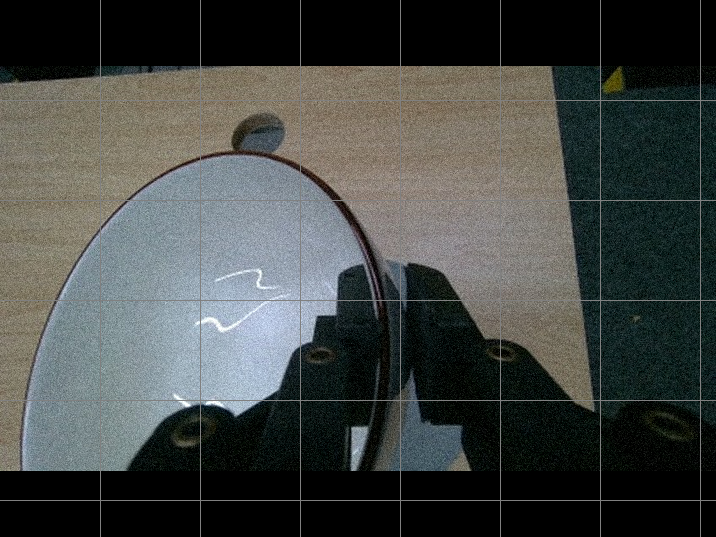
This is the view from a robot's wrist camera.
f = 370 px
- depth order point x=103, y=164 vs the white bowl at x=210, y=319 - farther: point x=103, y=164
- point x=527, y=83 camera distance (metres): 0.308
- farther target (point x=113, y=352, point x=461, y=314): point x=113, y=352
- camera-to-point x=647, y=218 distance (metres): 0.982
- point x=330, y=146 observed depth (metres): 0.315
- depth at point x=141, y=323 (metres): 0.169
